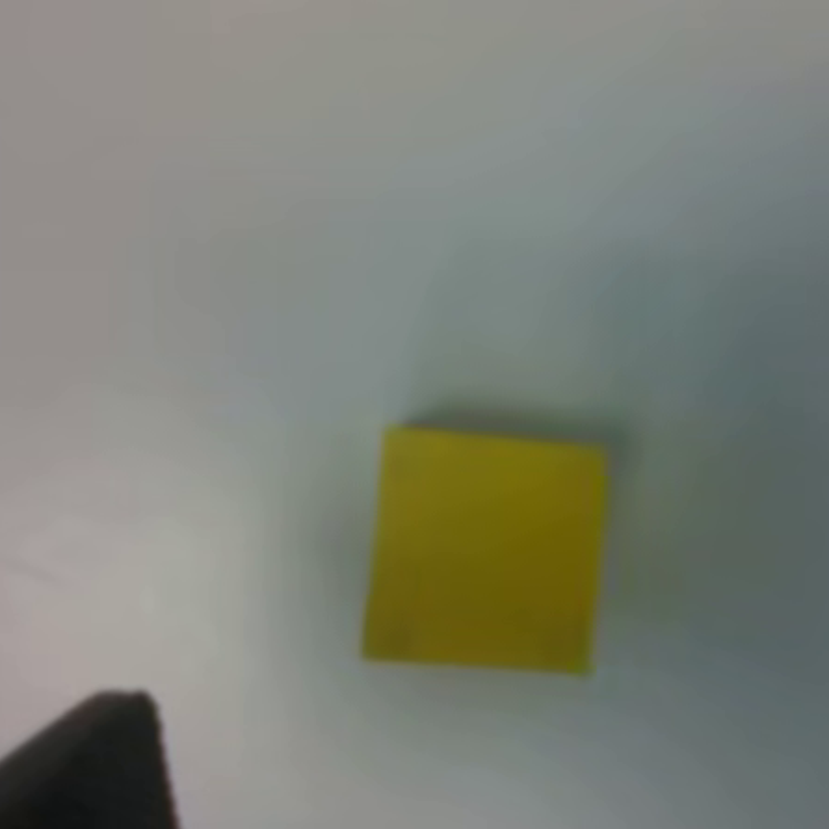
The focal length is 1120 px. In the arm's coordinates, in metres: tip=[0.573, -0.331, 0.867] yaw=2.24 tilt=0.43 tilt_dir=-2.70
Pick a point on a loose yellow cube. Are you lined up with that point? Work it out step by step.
Loose yellow cube: pixel (487, 547)
Where the gripper would land: (547, 647)
Offset right in the picture ≈ -0.010 m
Offset up in the picture ≈ 0.017 m
Picture right, in the arm's axes = (cos(yaw), sin(yaw)) = (cos(2.24), sin(2.24)) = (-0.620, 0.784)
Picture up, in the arm's axes = (-sin(yaw), cos(yaw)) = (-0.784, -0.620)
Move = offset right · picture right + offset up · picture up = -0.010 · (-0.620, 0.784) + 0.017 · (-0.784, -0.620) = (-0.007, -0.018) m
Target = tip + move = (0.573, -0.331) + (-0.007, -0.018) = (0.566, -0.349) m
Length of the move = √((-0.007)² + (-0.018)²) = 0.019 m
Lined up (within 0.02 m)? 0.019 < 0.02, so yes
